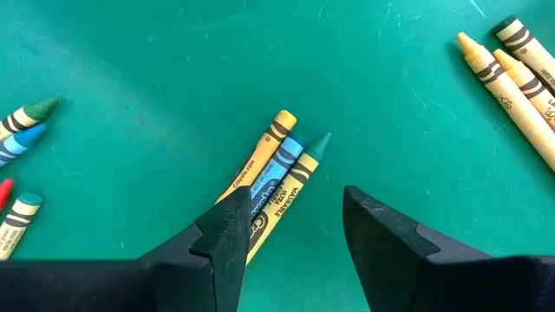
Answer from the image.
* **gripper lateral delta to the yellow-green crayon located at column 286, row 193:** 0.5cm to the left
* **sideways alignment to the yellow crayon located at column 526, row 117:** 9.5cm to the right
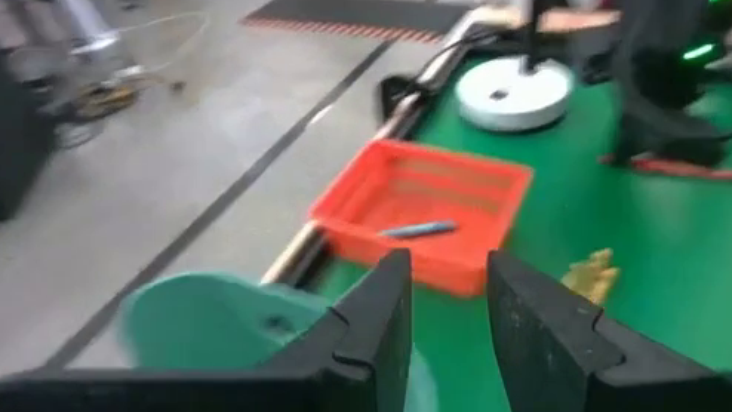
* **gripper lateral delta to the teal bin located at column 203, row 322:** 13.1cm to the left
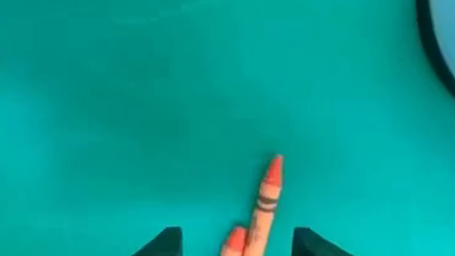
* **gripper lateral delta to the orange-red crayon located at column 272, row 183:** 1.7cm to the right
